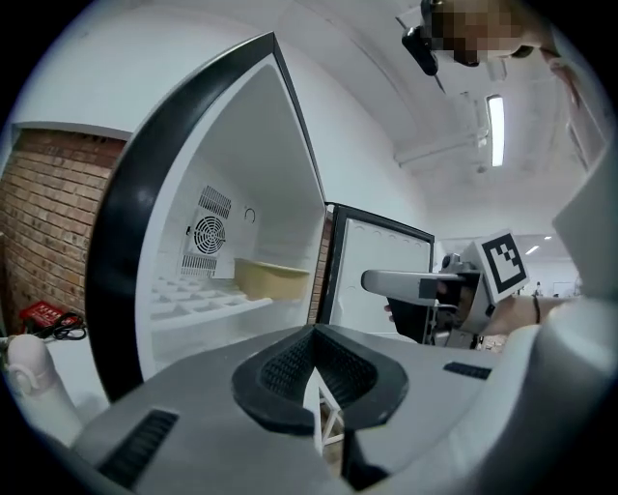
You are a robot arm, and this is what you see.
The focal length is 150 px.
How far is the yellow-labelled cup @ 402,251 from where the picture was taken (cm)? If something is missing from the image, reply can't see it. can't see it
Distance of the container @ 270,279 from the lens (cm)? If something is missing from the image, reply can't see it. From the lens, the container @ 270,279 is about 19.2 centimeters away.
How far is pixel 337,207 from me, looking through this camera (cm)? Along the camera's viewing axis, pixel 337,207 is 41.3 centimeters out.
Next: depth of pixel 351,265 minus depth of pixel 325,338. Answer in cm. Pixel 351,265 is farther from the camera than pixel 325,338 by 31.6 centimeters.
